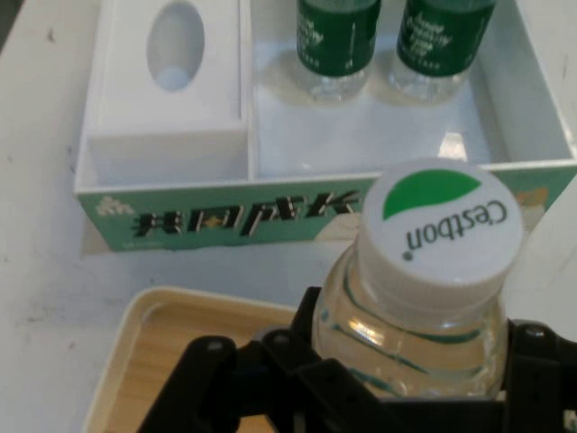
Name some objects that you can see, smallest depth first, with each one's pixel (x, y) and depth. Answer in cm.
- white green box: [202, 133]; 34.0 cm
- wooden tray: [154, 331]; 35.5 cm

